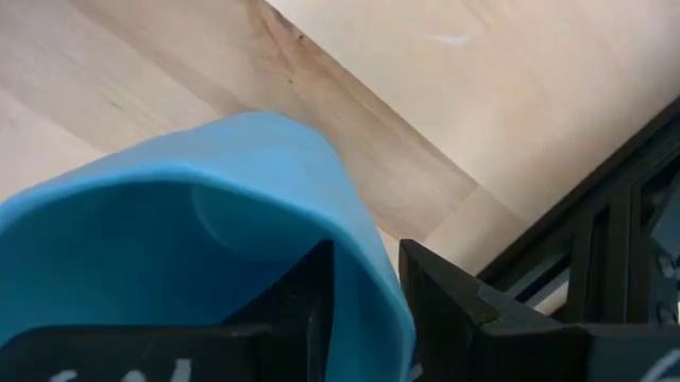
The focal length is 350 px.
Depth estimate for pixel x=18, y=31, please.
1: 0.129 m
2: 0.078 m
1

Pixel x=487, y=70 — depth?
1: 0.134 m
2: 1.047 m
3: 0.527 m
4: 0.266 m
1

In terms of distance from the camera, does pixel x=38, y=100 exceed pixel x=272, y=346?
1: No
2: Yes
2

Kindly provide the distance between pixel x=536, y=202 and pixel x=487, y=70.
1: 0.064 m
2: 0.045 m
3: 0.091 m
1

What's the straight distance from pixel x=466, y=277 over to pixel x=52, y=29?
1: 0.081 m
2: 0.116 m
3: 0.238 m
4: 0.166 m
4

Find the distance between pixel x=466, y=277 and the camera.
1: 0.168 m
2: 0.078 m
2

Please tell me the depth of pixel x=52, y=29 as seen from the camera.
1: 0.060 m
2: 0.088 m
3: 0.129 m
3

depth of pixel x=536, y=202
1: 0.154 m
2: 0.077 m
1

